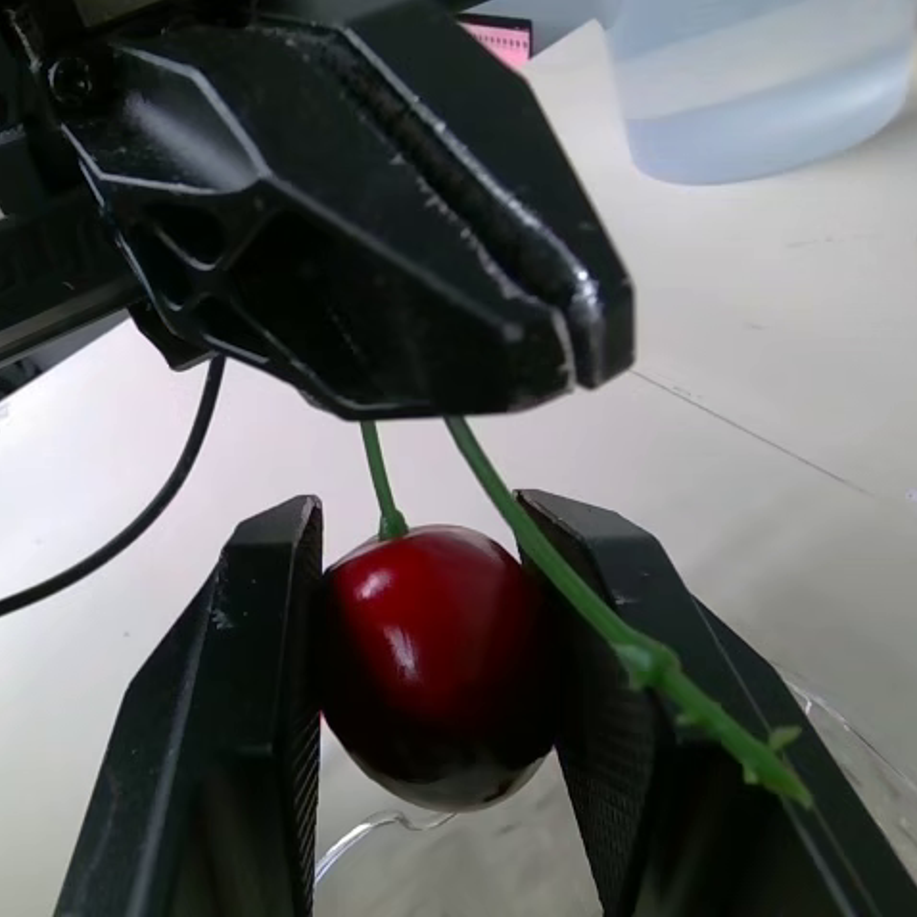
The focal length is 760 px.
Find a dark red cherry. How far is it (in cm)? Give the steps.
Position in the image: (432, 658)
Edge pixels: (319, 618), (545, 618)
Apparent size = 545 − 319 = 226 px
Actual size ≈ 2.3 cm
Depth = focal length × actual size ÷ apparent size = 760 × 2.3 ÷ 226 = 7.7 cm
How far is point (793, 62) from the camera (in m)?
0.414
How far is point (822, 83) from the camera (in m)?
0.416
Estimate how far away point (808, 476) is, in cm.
28.5
